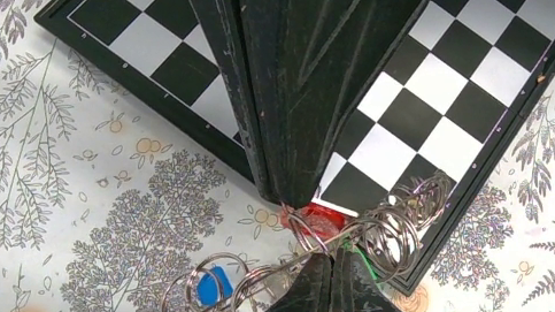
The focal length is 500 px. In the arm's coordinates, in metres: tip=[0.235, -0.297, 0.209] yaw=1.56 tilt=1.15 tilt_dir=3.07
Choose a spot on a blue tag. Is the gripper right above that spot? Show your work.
Blue tag: at (206, 284)
Spot straight below the gripper: (307, 305)
Offset right in the image ≈ -0.067 m
Offset up in the image ≈ 0.012 m
Image right, in the arm's axes = (cos(yaw), sin(yaw)) = (cos(1.56), sin(1.56)) = (0.011, 1.000)
Image up, in the arm's axes = (-sin(yaw), cos(yaw)) = (-1.000, 0.011)
Move = offset right × image right + offset up × image up = -0.067 × (0.011, 1.000) + 0.012 × (-1.000, 0.011) = (-0.013, -0.067) m
New position = tip + move = (0.235, -0.297) + (-0.013, -0.067) = (0.222, -0.364) m
Length of the move = √((-0.013)² + (-0.067)²) = 0.068 m
Lined up (within 0.02 m)? 0.068 ≥ 0.02, so no
